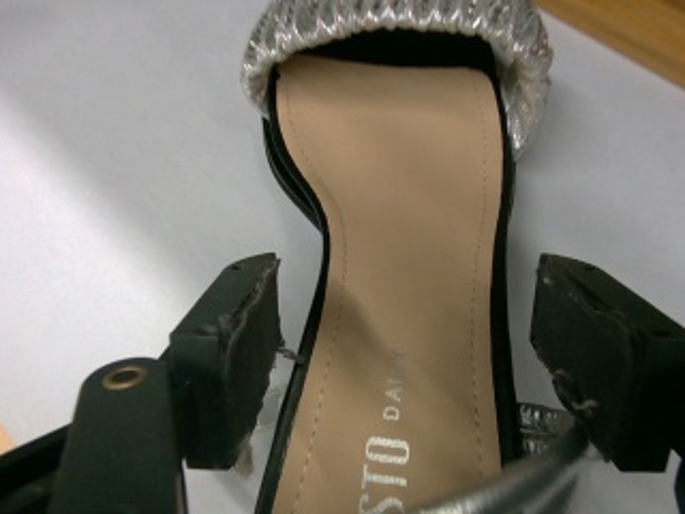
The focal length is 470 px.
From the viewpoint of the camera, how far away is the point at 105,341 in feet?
0.522

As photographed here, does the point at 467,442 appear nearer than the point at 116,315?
Yes

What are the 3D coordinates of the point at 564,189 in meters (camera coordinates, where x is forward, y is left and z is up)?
(0.157, -0.077, 0.023)

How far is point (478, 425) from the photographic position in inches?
3.76

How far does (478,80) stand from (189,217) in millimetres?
112

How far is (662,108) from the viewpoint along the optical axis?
0.533 feet

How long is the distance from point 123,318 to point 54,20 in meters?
0.144

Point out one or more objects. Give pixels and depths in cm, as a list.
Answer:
- glittery silver strap [531, 69]: 13.2 cm

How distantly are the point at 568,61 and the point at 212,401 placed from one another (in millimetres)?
176

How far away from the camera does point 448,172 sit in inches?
5.63

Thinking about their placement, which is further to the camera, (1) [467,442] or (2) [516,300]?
(2) [516,300]

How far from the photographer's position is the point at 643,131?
16.0 centimetres

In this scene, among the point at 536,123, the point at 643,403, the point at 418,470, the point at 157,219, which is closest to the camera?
the point at 643,403

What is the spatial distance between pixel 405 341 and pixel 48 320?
0.425 ft

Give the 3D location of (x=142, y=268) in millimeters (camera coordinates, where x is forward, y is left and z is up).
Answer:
(166, 70, -4)

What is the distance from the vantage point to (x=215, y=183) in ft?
0.571

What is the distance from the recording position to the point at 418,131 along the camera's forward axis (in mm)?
152

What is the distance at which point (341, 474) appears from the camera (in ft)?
0.299
